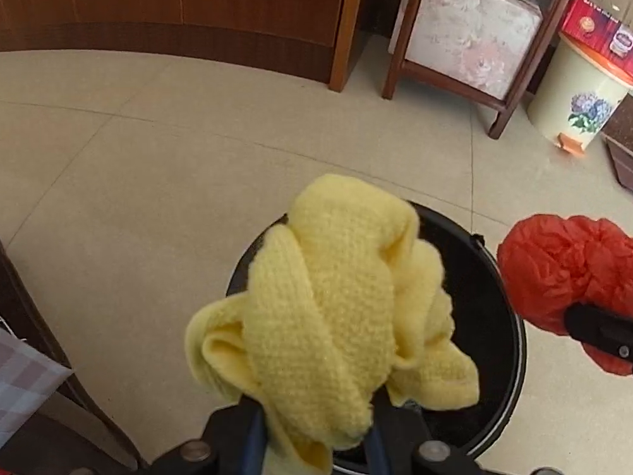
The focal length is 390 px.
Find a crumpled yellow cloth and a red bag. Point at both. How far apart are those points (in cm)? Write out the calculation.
Crumpled yellow cloth: at (337, 311), depth ~ 9.0 cm
Red bag: at (584, 273), depth ~ 13.8 cm
Difference in the image plane ~ 11.3 cm
Depth difference = 13.8 - 9.0 = 4.8 cm
Straight-line distance = sqrt(difference in the image plane**2 + depth difference**2) = sqrt(11.3**2 + 4.8**2) = 12.3 cm
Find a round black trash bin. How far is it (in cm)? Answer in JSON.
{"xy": [495, 330], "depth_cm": 31.1}
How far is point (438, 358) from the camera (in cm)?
11.4
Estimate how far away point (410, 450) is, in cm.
7.8
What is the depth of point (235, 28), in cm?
74.2
